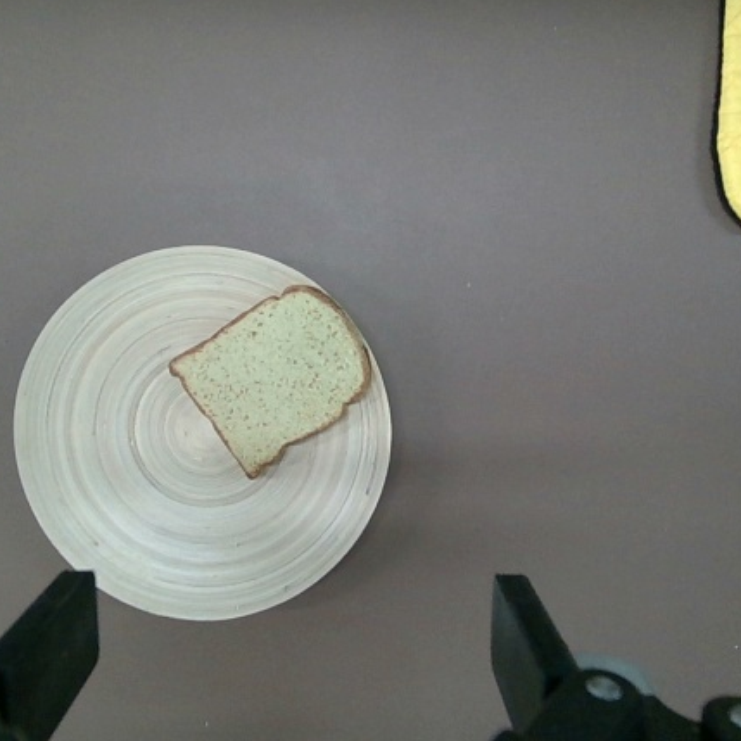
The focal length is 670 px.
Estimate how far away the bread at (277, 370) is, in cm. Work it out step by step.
Physical size ≈ 10.8 cm
Edge pixels: (240, 317), (319, 430)
Size in the image = sqrt((319 - 240)^2 + (430 - 317)^2) = 138 px
Depth = focal length * physical size / size in the image = 670 * 10.8 / 138 = 52.4 cm
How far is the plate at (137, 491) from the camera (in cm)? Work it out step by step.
Physical size ≈ 29.7 cm
Edge pixels: (86, 285), (314, 581)
Size in the image = sqrt((314 - 86)^2 + (581 - 285)^2) = 374 px
Depth = focal length * physical size / size in the image = 670 * 29.7 / 374 = 53.2 cm
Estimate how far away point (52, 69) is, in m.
0.56
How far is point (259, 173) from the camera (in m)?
0.56
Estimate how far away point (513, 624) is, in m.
0.13
